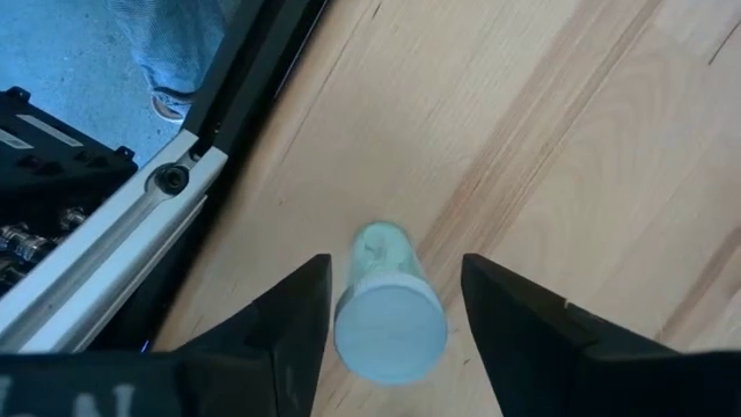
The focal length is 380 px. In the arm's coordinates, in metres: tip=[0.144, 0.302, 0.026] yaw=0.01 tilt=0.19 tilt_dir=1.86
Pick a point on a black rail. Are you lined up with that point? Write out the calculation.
Black rail: pixel (240, 81)
Spot straight below the gripper: (404, 270)
Offset right in the picture ≈ -0.058 m
Offset up in the picture ≈ 0.058 m
Picture right, in the arm's axes = (cos(yaw), sin(yaw)) = (cos(0.01), sin(0.01)) = (1.000, 0.010)
Picture up, in the arm's axes = (-sin(yaw), cos(yaw)) = (-0.010, 1.000)
Move = offset right × picture right + offset up × picture up = -0.058 × (1.000, 0.010) + 0.058 × (-0.010, 1.000) = (-0.059, 0.057) m
New position = tip + move = (0.144, 0.302) + (-0.059, 0.057) = (0.085, 0.359) m
Distance to move = √((-0.059)² + 0.057²) = 0.082 m
Lined up (within 0.02 m)? 0.082 ≥ 0.02, so no
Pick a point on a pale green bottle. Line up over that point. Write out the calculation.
Pale green bottle: pixel (382, 289)
Spot straight below the gripper: (404, 270)
Offset right in the picture ≈ -0.006 m
Offset up in the picture ≈ 0.005 m (as if seen from straight overhead; perspective puts the point's pixel below the landing spot)
Picture right, in the arm's axes = (cos(yaw), sin(yaw)) = (cos(0.01), sin(0.01)) = (1.000, 0.010)
Picture up, in the arm's axes = (-sin(yaw), cos(yaw)) = (-0.010, 1.000)
Move = offset right × picture right + offset up × picture up = -0.006 × (1.000, 0.010) + 0.005 × (-0.010, 1.000) = (-0.006, 0.005) m
New position = tip + move = (0.144, 0.302) + (-0.006, 0.005) = (0.138, 0.307) m
Distance to move = √((-0.006)² + 0.005²) = 0.008 m
Lined up to begin with (within 0.02 m)? 0.008 < 0.02, so yes
